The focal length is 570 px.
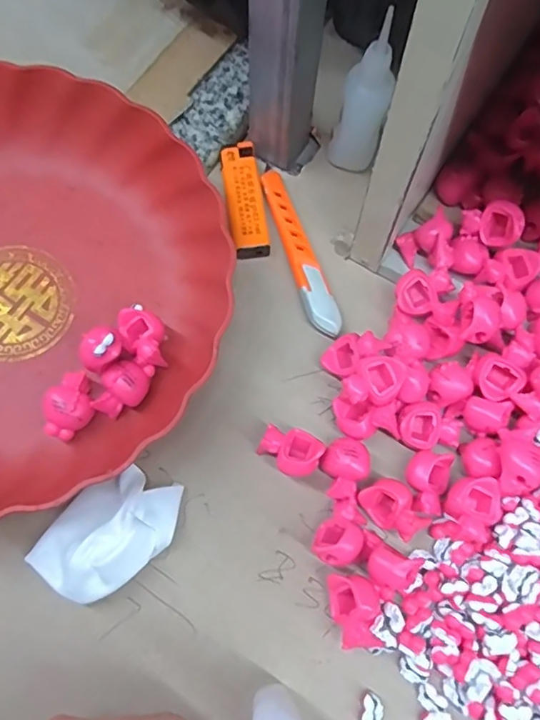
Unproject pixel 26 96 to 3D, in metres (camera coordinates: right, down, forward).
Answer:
(-0.145, -0.157, 0.338)

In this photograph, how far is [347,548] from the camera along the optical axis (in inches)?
11.00

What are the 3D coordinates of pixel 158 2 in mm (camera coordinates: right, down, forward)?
(-81, -260, 413)

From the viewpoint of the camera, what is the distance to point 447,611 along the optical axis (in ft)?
0.93

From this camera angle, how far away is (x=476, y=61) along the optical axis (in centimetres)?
34.6

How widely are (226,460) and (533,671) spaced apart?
17.9 cm

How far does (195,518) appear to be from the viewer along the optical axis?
30.4cm

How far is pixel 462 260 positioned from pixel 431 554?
0.16 metres

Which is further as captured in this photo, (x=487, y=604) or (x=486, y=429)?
(x=486, y=429)

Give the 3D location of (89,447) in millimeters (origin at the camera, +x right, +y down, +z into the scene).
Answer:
(-98, 47, 307)

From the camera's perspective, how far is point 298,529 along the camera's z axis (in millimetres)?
303

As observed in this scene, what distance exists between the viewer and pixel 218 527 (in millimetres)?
304

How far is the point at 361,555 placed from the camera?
28.4 cm

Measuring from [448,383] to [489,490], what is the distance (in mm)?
60

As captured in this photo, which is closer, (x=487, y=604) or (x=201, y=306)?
(x=487, y=604)

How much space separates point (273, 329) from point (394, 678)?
0.20m

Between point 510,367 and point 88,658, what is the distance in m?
0.26

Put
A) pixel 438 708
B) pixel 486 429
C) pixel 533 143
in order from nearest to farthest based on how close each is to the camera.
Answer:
pixel 438 708 < pixel 486 429 < pixel 533 143

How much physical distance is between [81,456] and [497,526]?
0.22 metres

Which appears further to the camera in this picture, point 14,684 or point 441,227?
point 441,227

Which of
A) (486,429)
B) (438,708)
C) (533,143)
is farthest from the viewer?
(533,143)

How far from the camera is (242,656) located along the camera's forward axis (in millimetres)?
282

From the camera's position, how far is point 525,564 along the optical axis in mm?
276
